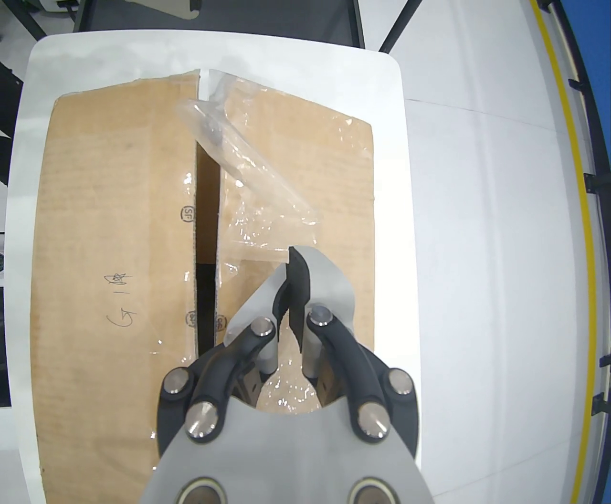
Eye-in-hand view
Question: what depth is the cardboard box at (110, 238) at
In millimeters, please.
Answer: 137 mm

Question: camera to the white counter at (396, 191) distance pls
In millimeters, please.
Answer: 362 mm

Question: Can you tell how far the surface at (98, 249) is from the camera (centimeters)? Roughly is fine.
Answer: 14 cm

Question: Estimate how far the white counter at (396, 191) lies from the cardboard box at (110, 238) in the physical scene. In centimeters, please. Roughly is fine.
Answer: 37 cm

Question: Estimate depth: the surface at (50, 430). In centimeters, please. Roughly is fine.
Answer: 13 cm

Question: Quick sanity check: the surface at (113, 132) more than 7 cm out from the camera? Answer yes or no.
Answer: yes

